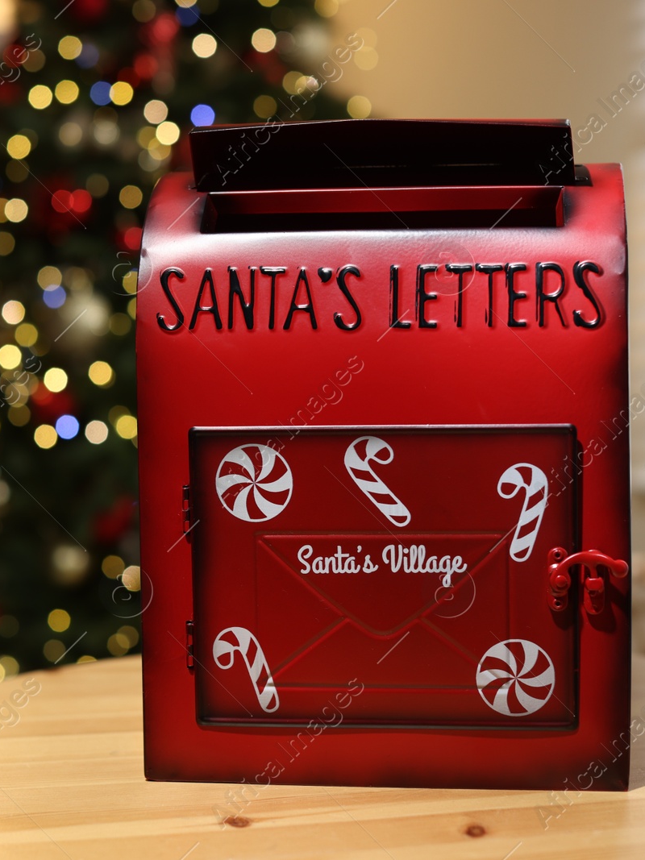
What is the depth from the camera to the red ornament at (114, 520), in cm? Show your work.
Edges: (96, 539), (134, 501)
True size across the view ≈ 10.2 cm
Apparent size = √((134 − 96)² + (539 − 501)²) = 54 px
Focal length ≈ 1100 px
Distance = focal length × true size / apparent size = 1100 × 10.2 / 54 = 207.8 cm
